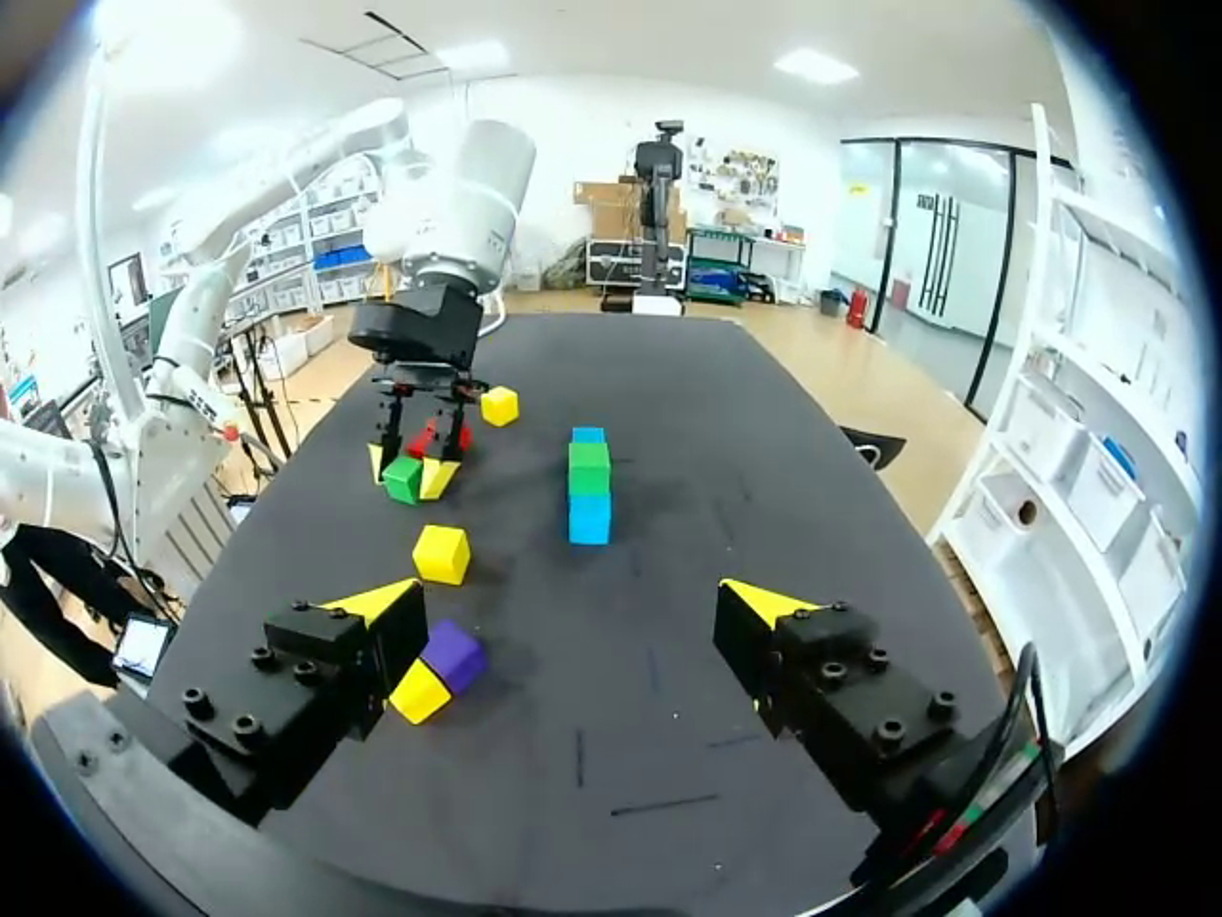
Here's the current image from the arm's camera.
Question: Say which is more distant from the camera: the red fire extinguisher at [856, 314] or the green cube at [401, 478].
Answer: The red fire extinguisher.

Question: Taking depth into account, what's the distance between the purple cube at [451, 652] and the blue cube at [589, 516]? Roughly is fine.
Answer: Around 141 millimetres.

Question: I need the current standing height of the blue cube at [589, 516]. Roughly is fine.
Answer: Around 32 millimetres.

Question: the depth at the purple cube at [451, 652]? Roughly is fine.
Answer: Around 194 millimetres.

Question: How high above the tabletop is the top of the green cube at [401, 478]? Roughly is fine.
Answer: Around 30 millimetres.

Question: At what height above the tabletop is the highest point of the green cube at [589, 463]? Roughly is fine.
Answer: Around 59 millimetres.

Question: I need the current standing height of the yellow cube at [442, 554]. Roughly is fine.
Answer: Around 30 millimetres.

